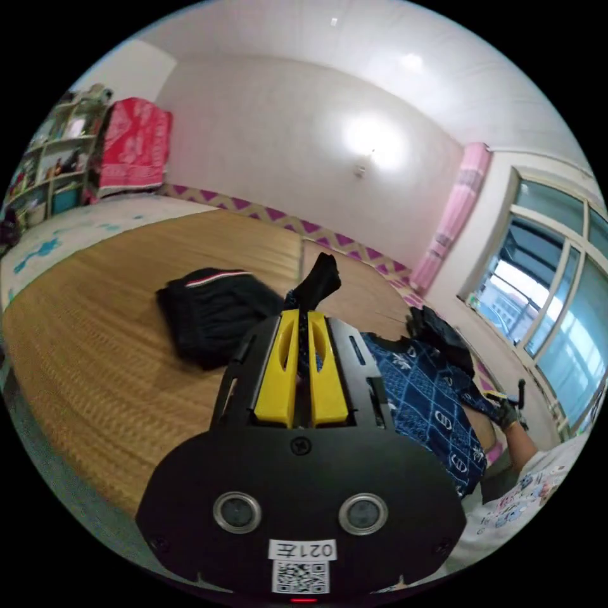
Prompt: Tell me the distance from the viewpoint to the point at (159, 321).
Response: 332 mm from the camera.

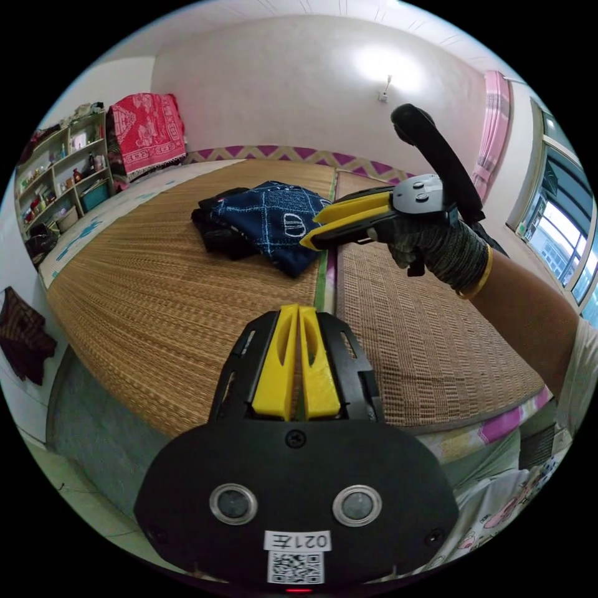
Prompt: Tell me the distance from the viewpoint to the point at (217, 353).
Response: 237 mm from the camera.

